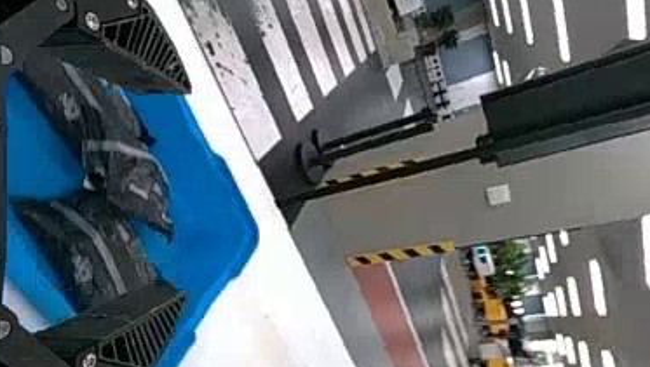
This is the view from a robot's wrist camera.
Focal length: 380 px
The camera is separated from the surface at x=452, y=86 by 1058 centimetres.
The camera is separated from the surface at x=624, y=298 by 502 centimetres.
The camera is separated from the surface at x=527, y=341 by 861 centimetres.
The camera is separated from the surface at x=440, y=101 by 1048 centimetres.
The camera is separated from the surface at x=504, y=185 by 239 centimetres.
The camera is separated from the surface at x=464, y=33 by 1044 centimetres.
